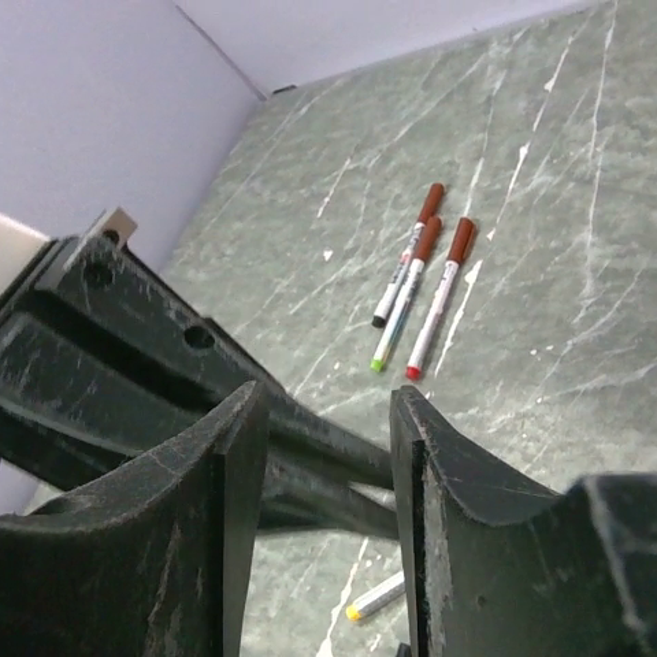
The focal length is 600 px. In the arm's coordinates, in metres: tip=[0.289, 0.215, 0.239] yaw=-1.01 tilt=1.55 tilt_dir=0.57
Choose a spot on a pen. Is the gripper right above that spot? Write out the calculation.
Pen: at (460, 245)
Spot straight below the gripper: (615, 597)
Error right in the picture ≈ -0.046 m
Error up in the picture ≈ 0.266 m
Picture right, in the arm's axes = (cos(yaw), sin(yaw)) = (cos(-1.01), sin(-1.01)) = (0.532, -0.847)
Picture up, in the arm's axes = (-sin(yaw), cos(yaw)) = (0.847, 0.532)
Move = error right × picture right + error up × picture up = -0.046 × (0.532, -0.847) + 0.266 × (0.847, 0.532) = (0.201, 0.180) m
New position = tip + move = (0.289, 0.215) + (0.201, 0.180) = (0.490, 0.395) m
Length of the move = √(0.201² + 0.180²) = 0.270 m
Lined up (within 0.02 m)? 0.270 ≥ 0.02, so no
